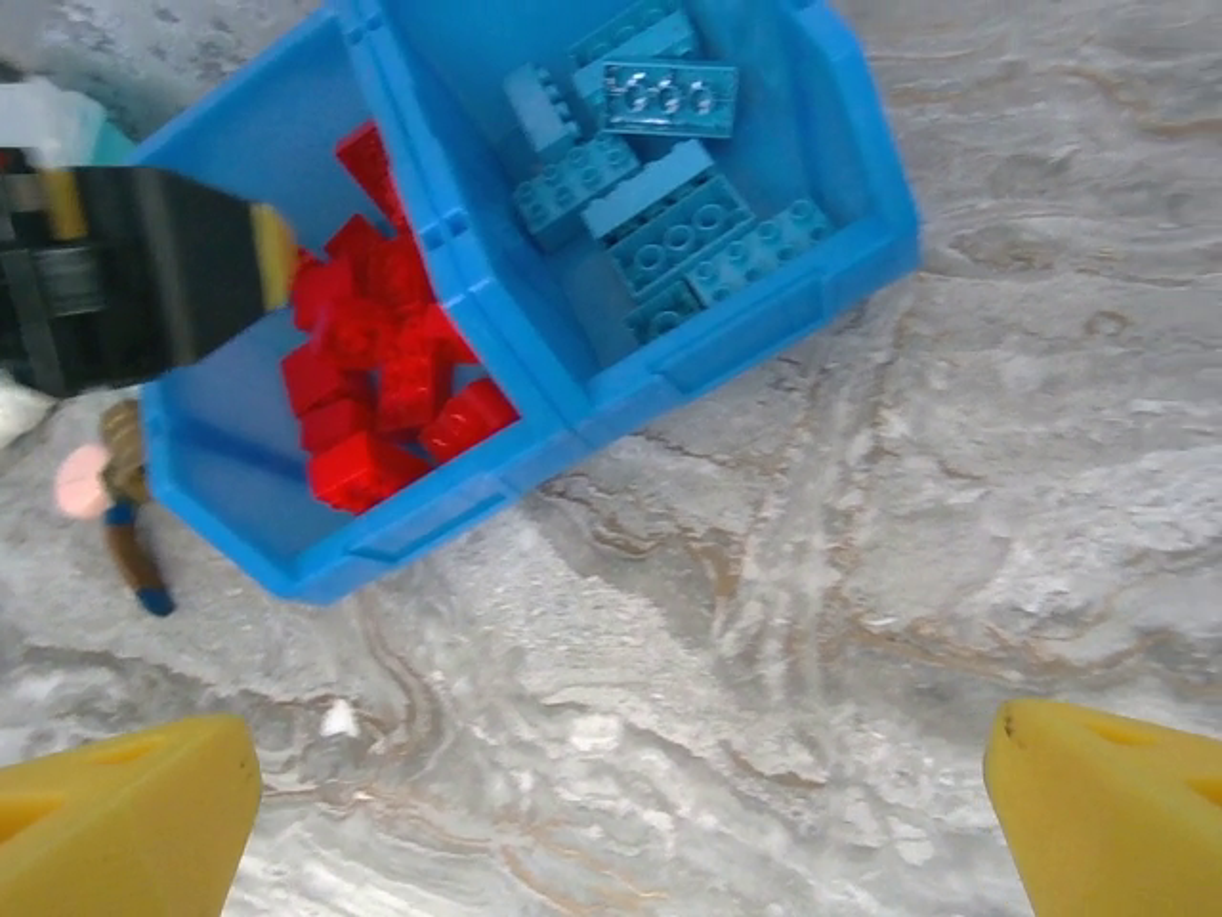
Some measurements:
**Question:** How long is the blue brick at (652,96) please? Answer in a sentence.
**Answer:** I'd say 6.5 centimeters.

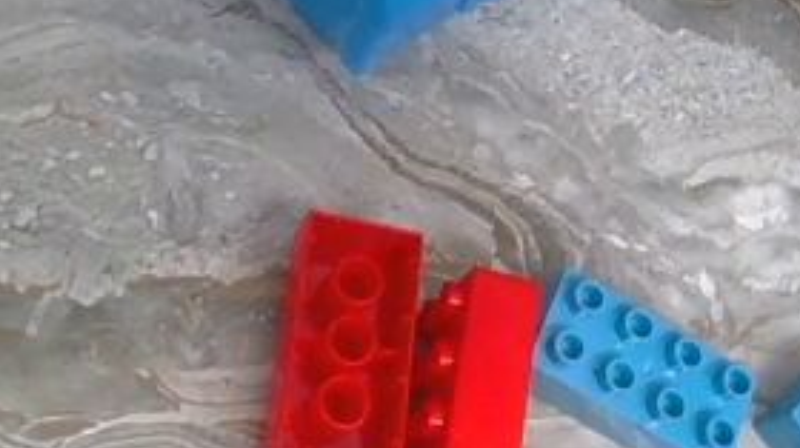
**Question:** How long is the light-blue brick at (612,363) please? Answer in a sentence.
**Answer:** I'd say 6.1 centimeters.

